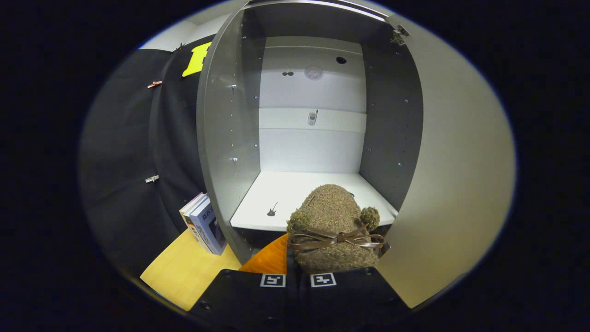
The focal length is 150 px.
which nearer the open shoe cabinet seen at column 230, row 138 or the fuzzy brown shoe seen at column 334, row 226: the fuzzy brown shoe
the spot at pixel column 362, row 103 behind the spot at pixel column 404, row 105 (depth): 18.5 centimeters
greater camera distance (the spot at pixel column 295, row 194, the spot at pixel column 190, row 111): the spot at pixel column 190, row 111
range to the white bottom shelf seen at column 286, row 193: 34.2 centimeters
